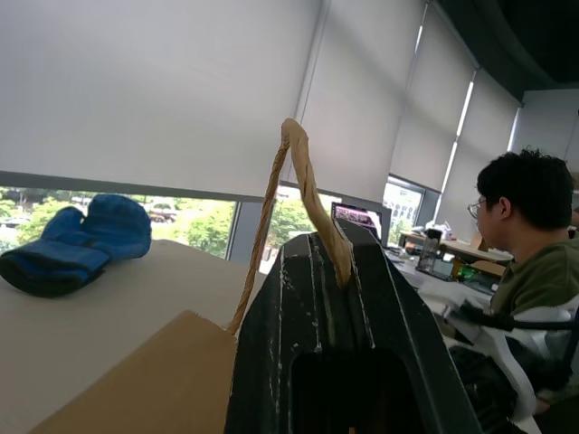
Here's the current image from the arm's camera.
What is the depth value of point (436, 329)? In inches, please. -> 2.4 in.
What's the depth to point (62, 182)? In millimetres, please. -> 761 mm.
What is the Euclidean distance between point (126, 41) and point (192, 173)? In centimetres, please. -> 39.4 cm.
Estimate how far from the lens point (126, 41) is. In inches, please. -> 33.3 in.
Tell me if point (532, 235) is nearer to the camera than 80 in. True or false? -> True.
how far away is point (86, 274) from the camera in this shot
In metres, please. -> 0.478 m.
